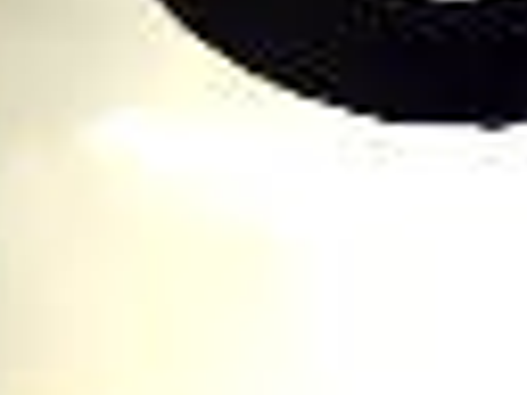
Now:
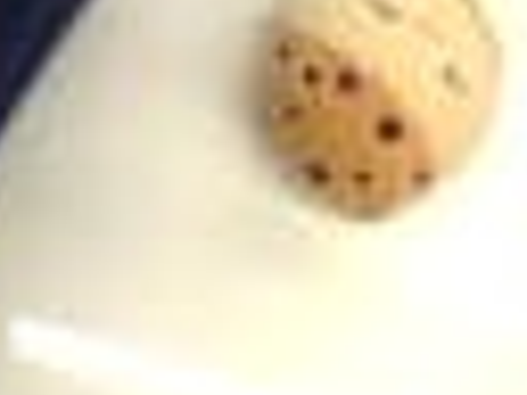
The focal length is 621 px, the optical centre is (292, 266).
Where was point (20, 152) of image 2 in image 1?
out of view
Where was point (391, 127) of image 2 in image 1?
out of view
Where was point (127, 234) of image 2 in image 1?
out of view
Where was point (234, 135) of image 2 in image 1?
out of view
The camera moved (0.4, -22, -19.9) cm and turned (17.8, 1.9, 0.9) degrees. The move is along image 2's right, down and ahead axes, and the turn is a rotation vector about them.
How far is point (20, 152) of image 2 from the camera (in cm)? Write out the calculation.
Same point in image 1: out of view, so can't triangulate
Estimated depth ~ 28.0 cm
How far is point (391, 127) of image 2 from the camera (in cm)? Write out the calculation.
Same point in image 1: out of view, so can't triangulate
Estimated depth ~ 27.4 cm
